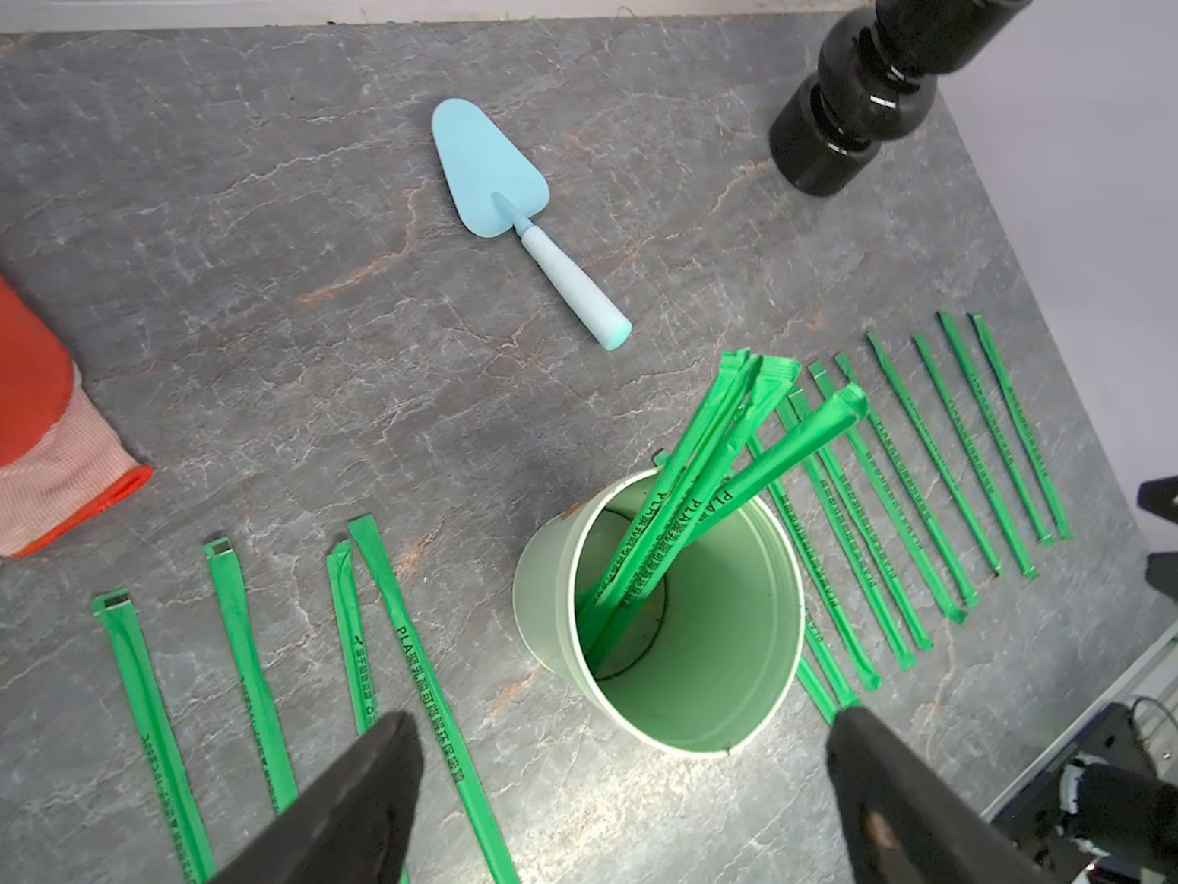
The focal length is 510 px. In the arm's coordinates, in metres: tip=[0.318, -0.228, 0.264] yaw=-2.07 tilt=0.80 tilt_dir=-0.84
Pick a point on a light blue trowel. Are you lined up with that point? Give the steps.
Light blue trowel: pixel (495, 182)
Where the gripper would land if lowered straight down: (487, 643)
Gap right in the image ≈ -0.016 m
Gap up in the image ≈ 0.301 m
Image right, in the arm's axes = (cos(yaw), sin(yaw)) = (cos(-2.07), sin(-2.07)) = (-0.479, -0.878)
Image up, in the arm's axes = (-sin(yaw), cos(yaw)) = (0.878, -0.479)
Move = gap right × image right + gap up × image up = -0.016 × (-0.479, -0.878) + 0.301 × (0.878, -0.479) = (0.272, -0.130) m
Target = tip + move = (0.318, -0.228) + (0.272, -0.130) = (0.590, -0.358) m
Distance to move = √(0.272² + (-0.130)²) = 0.301 m
Lined up (within 0.02 m)? 0.301 ≥ 0.02, so no
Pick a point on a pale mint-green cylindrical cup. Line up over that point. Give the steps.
Pale mint-green cylindrical cup: pixel (743, 587)
Where the gripper would land if lowered straight down: (487, 643)
Gap right in the image ≈ 0.116 m
Gap up in the image ≈ 0.030 m
Image right, in the arm's axes = (cos(yaw), sin(yaw)) = (cos(-2.07), sin(-2.07)) = (-0.479, -0.878)
Image up, in the arm's axes = (-sin(yaw), cos(yaw)) = (0.878, -0.479)
Move = gap right × image right + gap up × image up = 0.116 × (-0.479, -0.878) + 0.030 × (0.878, -0.479) = (-0.029, -0.116) m
Target = tip + move = (0.318, -0.228) + (-0.029, -0.116) = (0.289, -0.344) m
Distance to move = √((-0.029)² + (-0.116)²) = 0.120 m
Lined up before the move (within 0.02 m)? 0.120 ≥ 0.02, so no
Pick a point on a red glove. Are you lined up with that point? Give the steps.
Red glove: pixel (24, 476)
Where the gripper would land if lowered straight down: (487, 643)
Gap right in the image ≈ -0.239 m
Gap up in the image ≈ 0.081 m
Image right, in the arm's axes = (cos(yaw), sin(yaw)) = (cos(-2.07), sin(-2.07)) = (-0.479, -0.878)
Image up, in the arm's axes = (-sin(yaw), cos(yaw)) = (0.878, -0.479)
Move = gap right × image right + gap up × image up = -0.239 × (-0.479, -0.878) + 0.081 × (0.878, -0.479) = (0.186, 0.171) m
Target = tip + move = (0.318, -0.228) + (0.186, 0.171) = (0.504, -0.057) m
Distance to move = √(0.186² + 0.171²) = 0.253 m
Lined up (within 0.02 m)? 0.253 ≥ 0.02, so no
